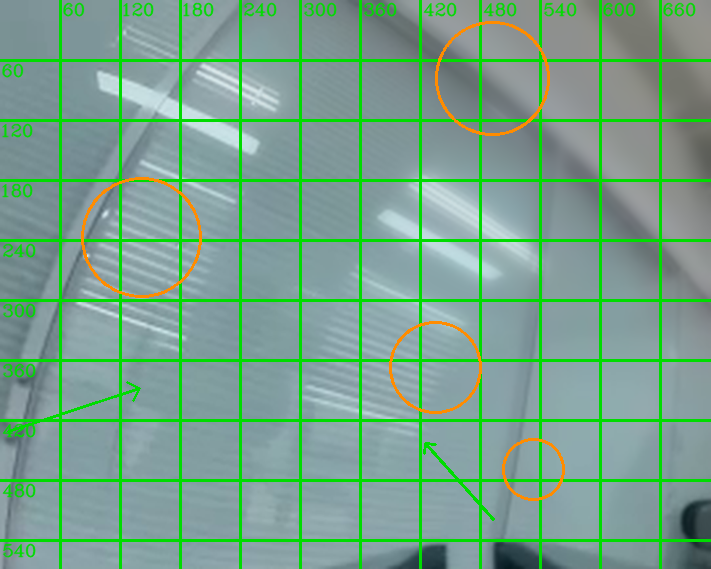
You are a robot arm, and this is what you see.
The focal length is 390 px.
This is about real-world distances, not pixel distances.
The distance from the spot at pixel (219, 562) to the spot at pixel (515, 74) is 1.9 metres.
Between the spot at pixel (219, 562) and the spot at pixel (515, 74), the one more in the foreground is the spot at pixel (219, 562).
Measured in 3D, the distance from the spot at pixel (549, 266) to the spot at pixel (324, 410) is 1.0 metres.
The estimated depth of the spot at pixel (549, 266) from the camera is 1.3 metres.
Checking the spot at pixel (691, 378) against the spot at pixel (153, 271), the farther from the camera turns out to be the spot at pixel (691, 378).
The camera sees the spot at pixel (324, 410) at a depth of 0.9 metres.
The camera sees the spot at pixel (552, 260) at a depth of 1.4 metres.
